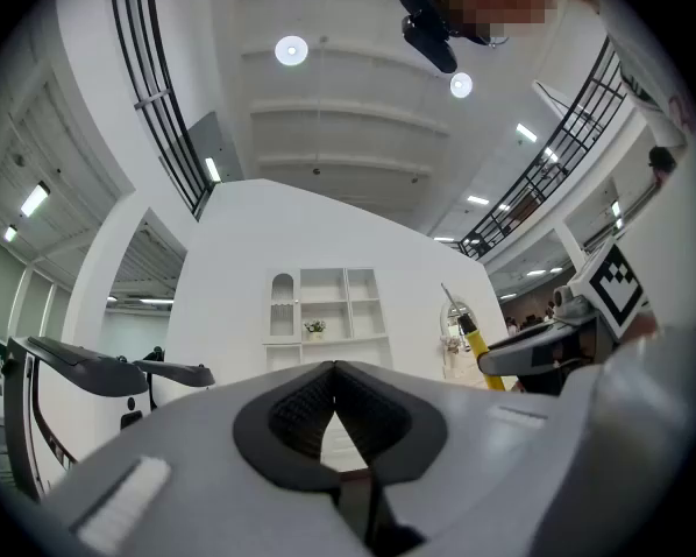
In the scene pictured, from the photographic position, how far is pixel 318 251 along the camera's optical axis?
75.97 inches

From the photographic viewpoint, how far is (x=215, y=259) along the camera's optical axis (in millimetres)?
1652

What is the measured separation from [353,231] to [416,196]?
505.1cm

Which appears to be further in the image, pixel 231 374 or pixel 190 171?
pixel 190 171

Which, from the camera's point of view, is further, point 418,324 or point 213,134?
point 213,134

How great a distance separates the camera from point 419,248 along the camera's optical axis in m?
2.26

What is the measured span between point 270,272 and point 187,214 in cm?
147.8

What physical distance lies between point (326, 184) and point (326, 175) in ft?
1.05

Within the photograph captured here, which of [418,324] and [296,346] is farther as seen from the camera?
[418,324]

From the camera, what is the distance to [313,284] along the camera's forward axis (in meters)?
1.74

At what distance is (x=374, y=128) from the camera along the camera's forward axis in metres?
3.83

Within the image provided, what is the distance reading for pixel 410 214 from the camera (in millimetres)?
6243

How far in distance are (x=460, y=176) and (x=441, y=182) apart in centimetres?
66.6

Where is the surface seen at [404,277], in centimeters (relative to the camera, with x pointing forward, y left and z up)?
(198.7, -65.1, 0.6)

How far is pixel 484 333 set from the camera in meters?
1.86

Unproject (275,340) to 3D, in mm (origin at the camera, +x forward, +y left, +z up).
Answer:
(1199, 536, -467)

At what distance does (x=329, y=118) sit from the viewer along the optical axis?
346.7 centimetres

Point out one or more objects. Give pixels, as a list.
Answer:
- screwdriver (478, 352)
